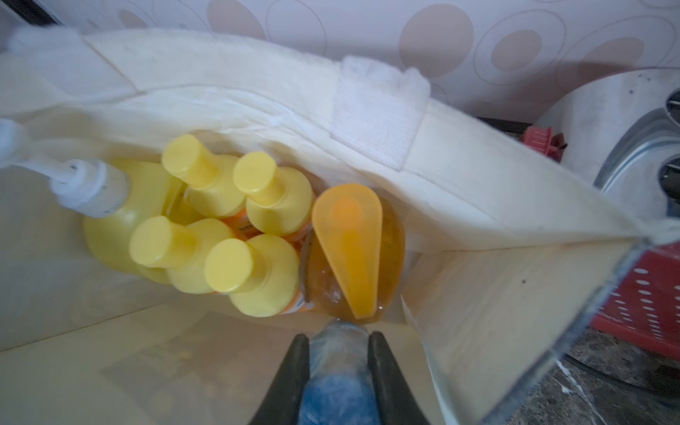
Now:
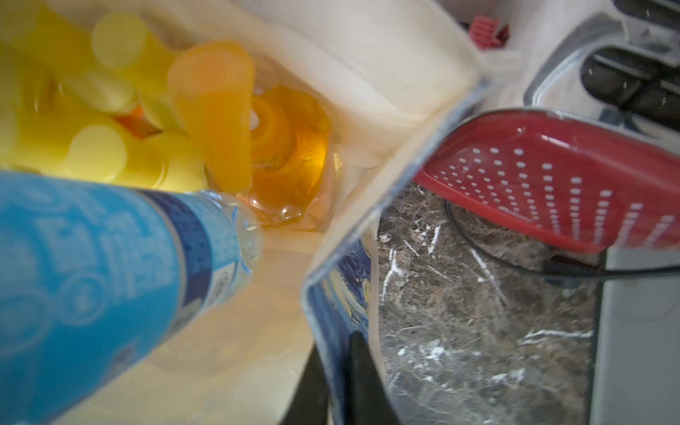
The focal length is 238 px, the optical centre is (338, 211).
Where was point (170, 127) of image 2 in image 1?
[270, 231]
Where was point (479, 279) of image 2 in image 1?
[564, 390]
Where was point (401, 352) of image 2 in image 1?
out of view
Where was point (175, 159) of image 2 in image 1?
[277, 261]
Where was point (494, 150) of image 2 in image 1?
hidden
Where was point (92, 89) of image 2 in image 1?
[213, 199]
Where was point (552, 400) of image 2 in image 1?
out of view
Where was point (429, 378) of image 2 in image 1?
out of view
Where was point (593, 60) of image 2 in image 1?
[667, 167]
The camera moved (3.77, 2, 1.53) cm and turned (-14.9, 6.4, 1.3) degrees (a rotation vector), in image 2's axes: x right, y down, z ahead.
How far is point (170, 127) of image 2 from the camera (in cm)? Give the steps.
Match in image 1: (270, 231)
Lens distortion: small
Without the rotation = (270, 231) rotated by (14.9, -6.4, -1.3) degrees = (239, 170)
Parallax in x = 239 - 170 = 69 px
Pixels from centre = 239 - 338 = -99 px
Depth = (focal length · move right - pixels from centre · move ahead) / parallax = (238 · 3.77 - (-99) · 1.53) / 69 = (897.26 - (-151.47)) / 69 = 1048.73 / 69 = 15.2 cm
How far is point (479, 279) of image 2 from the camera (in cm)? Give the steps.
Match in image 1: (564, 390)
Lens distortion: small, but non-square pixels can throw off triangulation
Depth ≈ 33.8 cm
